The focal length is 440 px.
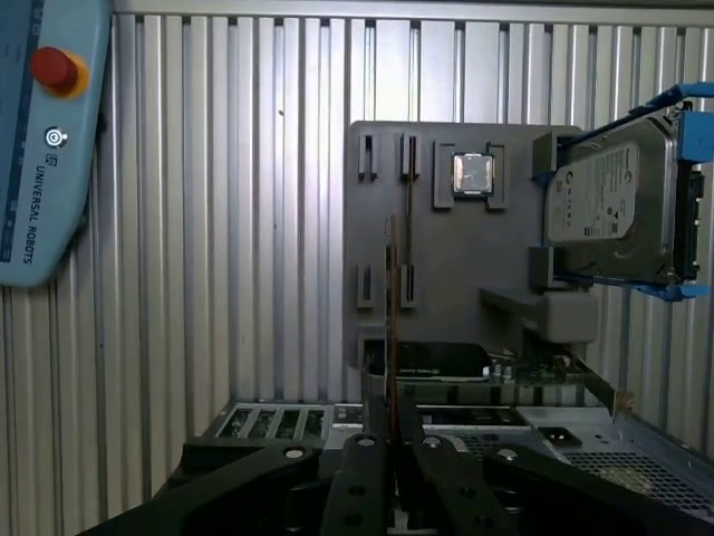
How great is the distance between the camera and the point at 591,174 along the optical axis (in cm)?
30.8

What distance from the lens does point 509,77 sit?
0.384 meters

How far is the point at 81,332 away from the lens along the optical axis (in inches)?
15.21

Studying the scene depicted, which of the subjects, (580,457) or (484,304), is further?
(484,304)

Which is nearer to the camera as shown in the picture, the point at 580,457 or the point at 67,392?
the point at 580,457

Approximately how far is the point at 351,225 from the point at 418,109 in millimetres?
116

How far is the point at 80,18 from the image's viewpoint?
13.44 inches

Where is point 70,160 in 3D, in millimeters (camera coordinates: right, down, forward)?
(-229, -90, 348)

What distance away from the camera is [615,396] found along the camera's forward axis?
0.275m

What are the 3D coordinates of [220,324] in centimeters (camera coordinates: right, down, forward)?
(-12.2, 4.5, 38.9)

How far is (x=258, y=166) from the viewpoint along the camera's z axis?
1.256 feet

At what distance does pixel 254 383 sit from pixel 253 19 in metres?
0.317

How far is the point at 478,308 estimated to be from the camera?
1.268 ft

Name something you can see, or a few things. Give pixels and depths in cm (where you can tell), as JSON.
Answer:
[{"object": "holder block", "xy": [447, 257], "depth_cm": 38.3}, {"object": "ram", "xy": [392, 325]}, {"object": "light blue teach pendant", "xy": [45, 134], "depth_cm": 34.5}, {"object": "small square silver processor", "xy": [473, 173], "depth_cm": 36.8}]

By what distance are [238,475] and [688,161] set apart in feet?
0.883

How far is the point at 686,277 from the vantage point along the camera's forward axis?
0.239 meters

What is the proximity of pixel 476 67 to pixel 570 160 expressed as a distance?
0.120 m

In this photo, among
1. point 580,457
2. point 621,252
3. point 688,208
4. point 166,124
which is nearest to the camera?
point 688,208
